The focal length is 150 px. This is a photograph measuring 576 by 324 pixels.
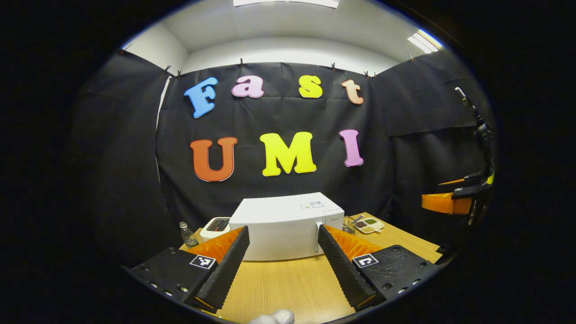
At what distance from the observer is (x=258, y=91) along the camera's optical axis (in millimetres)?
850

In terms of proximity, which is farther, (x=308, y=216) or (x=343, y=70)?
(x=343, y=70)

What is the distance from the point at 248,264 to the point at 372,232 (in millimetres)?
588

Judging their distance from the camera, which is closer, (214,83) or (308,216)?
(308,216)

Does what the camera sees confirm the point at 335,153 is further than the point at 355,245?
Yes

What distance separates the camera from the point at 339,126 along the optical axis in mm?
930

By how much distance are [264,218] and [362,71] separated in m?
1.62

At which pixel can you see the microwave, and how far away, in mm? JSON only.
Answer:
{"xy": [288, 224], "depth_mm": 420}

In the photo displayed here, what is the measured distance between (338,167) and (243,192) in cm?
64.0

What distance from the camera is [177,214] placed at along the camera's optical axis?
2.330ft

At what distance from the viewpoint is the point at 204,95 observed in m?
0.76

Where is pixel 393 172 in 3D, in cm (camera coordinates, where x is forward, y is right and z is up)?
(96.4, 89.6, -7.9)

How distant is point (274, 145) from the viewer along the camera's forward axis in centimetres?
87.2

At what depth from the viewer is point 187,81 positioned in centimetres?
70.9

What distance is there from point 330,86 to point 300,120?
0.44 meters

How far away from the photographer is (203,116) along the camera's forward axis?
76.9 cm

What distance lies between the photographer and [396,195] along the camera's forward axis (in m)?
0.89

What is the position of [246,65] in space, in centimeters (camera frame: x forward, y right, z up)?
(81.2, -30.5, 84.9)
